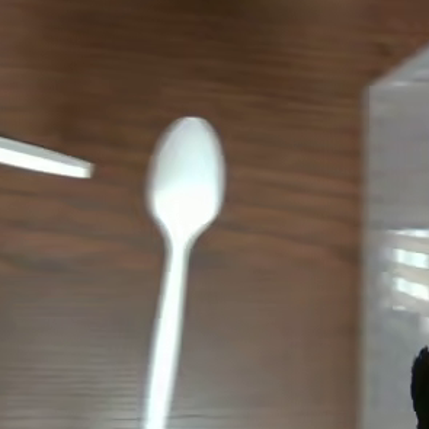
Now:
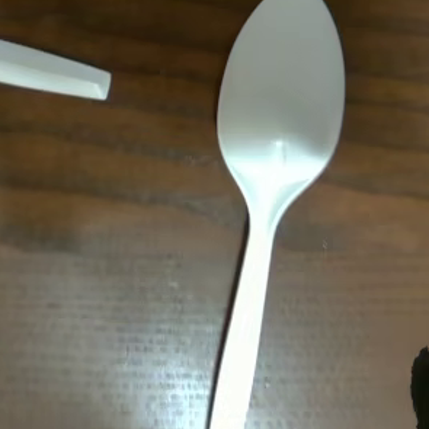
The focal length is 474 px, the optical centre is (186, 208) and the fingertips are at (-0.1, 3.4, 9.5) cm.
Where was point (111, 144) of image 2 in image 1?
[89, 204]
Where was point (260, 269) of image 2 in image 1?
[178, 282]
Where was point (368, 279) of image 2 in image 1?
[245, 286]
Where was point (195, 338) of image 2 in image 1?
[138, 328]
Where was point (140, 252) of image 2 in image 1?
[104, 270]
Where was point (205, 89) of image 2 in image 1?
[142, 172]
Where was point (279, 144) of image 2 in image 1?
[186, 203]
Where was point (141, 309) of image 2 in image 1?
[103, 307]
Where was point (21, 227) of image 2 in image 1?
[30, 255]
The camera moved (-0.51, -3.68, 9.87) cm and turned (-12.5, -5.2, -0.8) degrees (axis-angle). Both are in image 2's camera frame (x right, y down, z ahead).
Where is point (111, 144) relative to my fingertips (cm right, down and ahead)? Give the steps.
Match in image 1: (89, 204)
Lens distortion: small
With the camera's turn undone = (89, 204) rotated by (12.5, 5.2, 0.8) degrees = (132, 98)
Parallax in y = 98 - 144 = -46 px
Pixels from centre = 98 - 208 = -110 px
Depth = (focal length * move down - pixels from centre * move ahead) / parallax = (474 * (-3.68) - (-110) * 9.87) / (-46) = (-1744.32 - (-1085.7)) / (-46) = -658.62 / (-46) = 14.3 cm
Right of the camera = (x - centre x) * depth / focal length = (111 - 186) * 14.3 / 474 = -2.3 cm
Down from the camera = (y - centre y) * depth / focal length = (144 - 208) * 14.3 / 474 = -1.9 cm
Offset = (right, down, depth) - fingertips = (-2.3, -1.9, 14.3) - (-0.1, 3.4, 9.5) = (-2.2, -5.3, 4.8) cm
Is that point where the fingertips would close? no
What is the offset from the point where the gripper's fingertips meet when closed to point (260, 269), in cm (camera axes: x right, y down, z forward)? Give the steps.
Match in image 1: (178, 282)
Lens distortion: small
With the camera's turn undone = (178, 282) rotated by (12.5, 5.2, 0.8) degrees = (221, 178)
Parallax in y = 178 - 269 = -91 px
Pixels from centre = 178 - 208 = -30 px
Depth = (focal length * move down - pixels from centre * move ahead) / parallax = (474 * (-3.68) - (-30) * 9.87) / (-91) = (-1744.32 - (-296.1)) / (-91) = -1448.22 / (-91) = 15.9 cm
Right of the camera = (x - centre x) * depth / focal length = (260 - 186) * 15.9 / 474 = 2.5 cm
Down from the camera = (y - centre y) * depth / focal length = (269 - 208) * 15.9 / 474 = 2.0 cm
Offset = (right, down, depth) - fingertips = (2.5, 2.0, 15.9) - (-0.1, 3.4, 9.5) = (2.6, -1.4, 6.4) cm
Is that point where the fingertips would close? no
